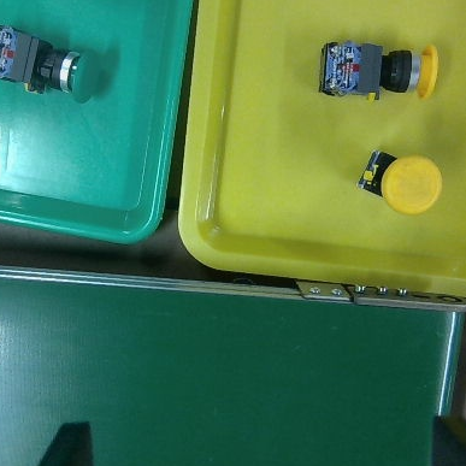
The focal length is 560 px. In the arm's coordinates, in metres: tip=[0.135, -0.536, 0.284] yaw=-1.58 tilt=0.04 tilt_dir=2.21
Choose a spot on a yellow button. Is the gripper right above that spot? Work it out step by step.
Yellow button: at (411, 187)
Going straight down, the gripper lands at: (245, 267)
Gap right in the image ≈ 0.106 m
Gap up in the image ≈ 0.061 m
Image right, in the arm's axes = (cos(yaw), sin(yaw)) = (cos(-1.58), sin(-1.58)) = (-0.009, -1.000)
Image up, in the arm's axes = (-sin(yaw), cos(yaw)) = (1.000, -0.009)
Move = gap right × image right + gap up × image up = 0.106 × (-0.009, -1.000) + 0.061 × (1.000, -0.009) = (0.060, -0.107) m
Target = tip + move = (0.135, -0.536) + (0.060, -0.107) = (0.195, -0.643) m
Length of the move = √(0.060² + (-0.107)²) = 0.123 m
Lined up (within 0.02 m)? 0.123 ≥ 0.02, so no
